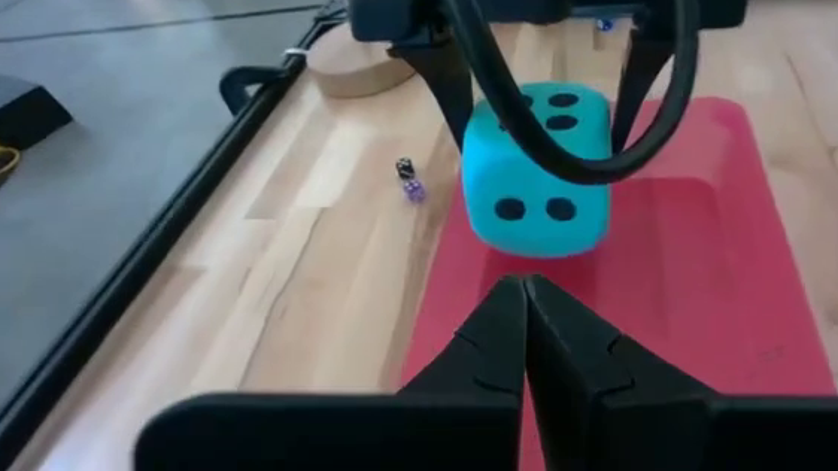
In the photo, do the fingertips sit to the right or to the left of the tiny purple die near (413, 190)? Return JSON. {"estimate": "right"}
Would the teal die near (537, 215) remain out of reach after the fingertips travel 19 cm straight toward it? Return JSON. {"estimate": false}
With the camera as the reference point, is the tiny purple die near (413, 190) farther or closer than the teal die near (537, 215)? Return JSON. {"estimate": "farther"}
